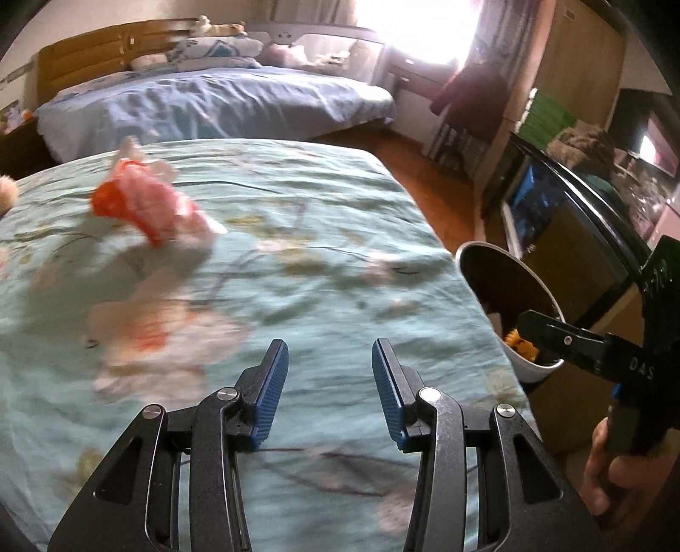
**Question:** Distance of the teal flowered bedspread @ (x=297, y=255) from the lens?
1: 109 mm 2: 196 mm
**Answer:** 2

**Question:** Which is nearer to the camera, would you say: the spot at (x=439, y=204) or the bin @ (x=510, y=306)?
1: the spot at (x=439, y=204) 2: the bin @ (x=510, y=306)
**Answer:** 2

**Question:** Is the distance from the camera to the spot at (x=438, y=266) smaller than the distance from the camera to the blue cover @ (x=212, y=106)?
1: Yes 2: No
**Answer:** 1

**Question:** please estimate depth for the spot at (x=531, y=309)
1: 643 mm 2: 305 mm
**Answer:** 2

**Question:** Is the spot at (x=375, y=149) nearer the camera than the spot at (x=373, y=336) is?
1: Yes 2: No
**Answer:** 2

**Question:** So which is further, the spot at (x=430, y=270) or the spot at (x=261, y=102)?
1: the spot at (x=430, y=270) 2: the spot at (x=261, y=102)
**Answer:** 2

